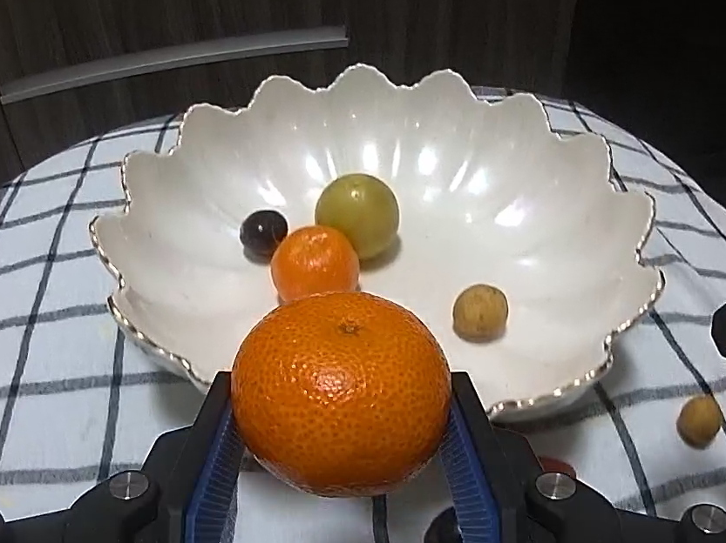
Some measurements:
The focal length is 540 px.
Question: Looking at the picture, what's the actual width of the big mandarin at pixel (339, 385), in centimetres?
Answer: 4.2 centimeters

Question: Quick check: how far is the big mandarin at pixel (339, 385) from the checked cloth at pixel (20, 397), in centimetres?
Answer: 22.5 centimeters

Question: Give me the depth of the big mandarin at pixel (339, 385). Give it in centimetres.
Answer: 9.1 centimeters

